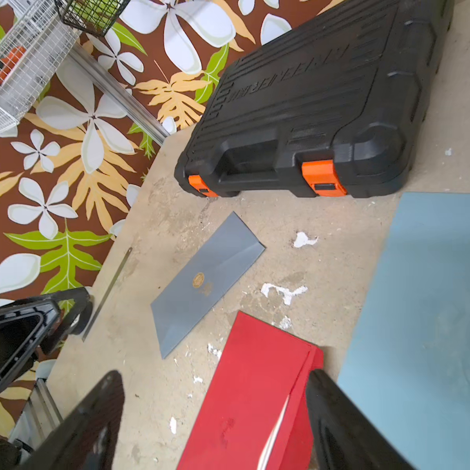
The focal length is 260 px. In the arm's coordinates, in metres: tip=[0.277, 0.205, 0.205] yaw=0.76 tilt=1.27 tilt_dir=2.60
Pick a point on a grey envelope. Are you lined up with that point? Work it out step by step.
Grey envelope: pixel (231, 250)
Where the gripper would land if lowered vertically: (372, 435)
Error right in the picture ≈ -0.122 m
Error up in the picture ≈ 0.223 m
Picture right, in the arm's axes = (cos(yaw), sin(yaw)) = (cos(0.76), sin(0.76)) = (0.725, 0.689)
Picture up, in the arm's axes = (-sin(yaw), cos(yaw)) = (-0.689, 0.725)
Move = error right · picture right + error up · picture up = -0.122 · (0.725, 0.689) + 0.223 · (-0.689, 0.725) = (-0.242, 0.078) m
New position = tip + move = (0.277, 0.205) + (-0.242, 0.078) = (0.035, 0.283) m
Distance to move = √((-0.242)² + 0.078²) = 0.254 m
Lined up (within 0.02 m)? 0.254 ≥ 0.02, so no
